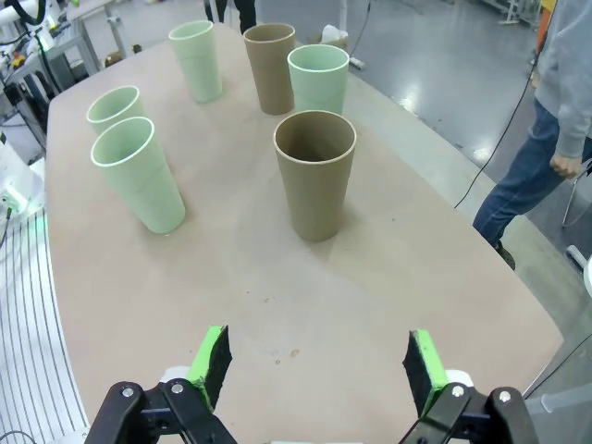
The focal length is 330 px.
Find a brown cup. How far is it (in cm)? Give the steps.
Pixel: (314, 177)
Endpoints: (283, 183), (351, 167)
Size in the image = sqrt((351 - 283)^2 + (183 - 167)^2) = 70 px
Actual size ≈ 7.6 cm
Distance from the camera = focal length * actual size / size in the image = 330 * 7.6 / 70 = 35.8 cm
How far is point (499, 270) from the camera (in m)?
0.405
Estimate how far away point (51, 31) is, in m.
1.780
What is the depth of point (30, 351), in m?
0.511
